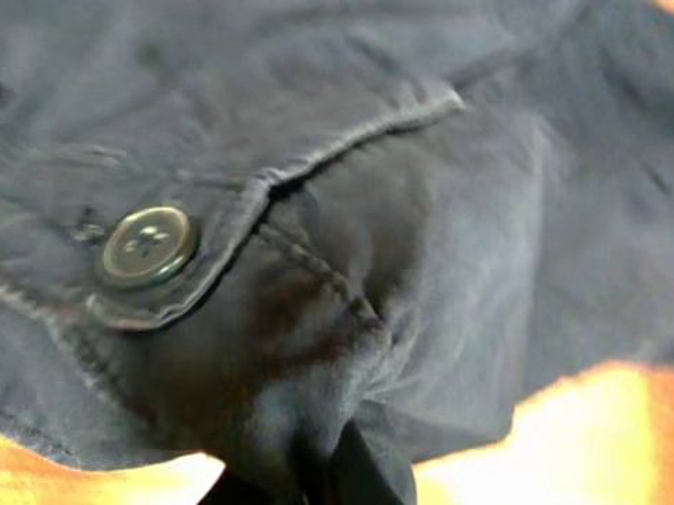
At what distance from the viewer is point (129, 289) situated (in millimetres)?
188

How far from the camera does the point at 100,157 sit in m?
0.187

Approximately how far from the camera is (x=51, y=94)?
6.92 inches

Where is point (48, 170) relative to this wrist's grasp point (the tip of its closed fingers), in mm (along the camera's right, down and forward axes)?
(-113, -68, 86)

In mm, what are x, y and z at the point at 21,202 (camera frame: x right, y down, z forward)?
(-130, -21, 178)

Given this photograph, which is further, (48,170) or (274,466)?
(48,170)

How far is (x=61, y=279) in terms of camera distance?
0.181m

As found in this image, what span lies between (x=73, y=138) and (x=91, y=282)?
61 mm

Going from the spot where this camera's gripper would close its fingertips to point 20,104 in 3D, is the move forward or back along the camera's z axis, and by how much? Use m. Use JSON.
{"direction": "forward", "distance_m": 0.077}

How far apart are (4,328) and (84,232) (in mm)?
49

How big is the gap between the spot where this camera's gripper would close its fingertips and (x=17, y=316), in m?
0.146

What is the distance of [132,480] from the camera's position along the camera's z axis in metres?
0.234

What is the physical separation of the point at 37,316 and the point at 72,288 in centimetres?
1.7

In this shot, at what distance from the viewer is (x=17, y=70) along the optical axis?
16.8 centimetres

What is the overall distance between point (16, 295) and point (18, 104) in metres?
0.077

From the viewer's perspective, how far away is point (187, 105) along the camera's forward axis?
19.8 centimetres

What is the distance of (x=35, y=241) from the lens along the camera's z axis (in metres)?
0.179

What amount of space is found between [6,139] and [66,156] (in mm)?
23

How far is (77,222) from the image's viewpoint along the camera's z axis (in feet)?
0.606

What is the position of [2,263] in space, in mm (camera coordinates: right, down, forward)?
(-135, 4, 174)

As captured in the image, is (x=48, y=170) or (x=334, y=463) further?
(x=48, y=170)

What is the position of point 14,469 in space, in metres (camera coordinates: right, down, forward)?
(-0.155, 0.104, 0.206)

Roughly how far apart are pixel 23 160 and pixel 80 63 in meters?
0.046
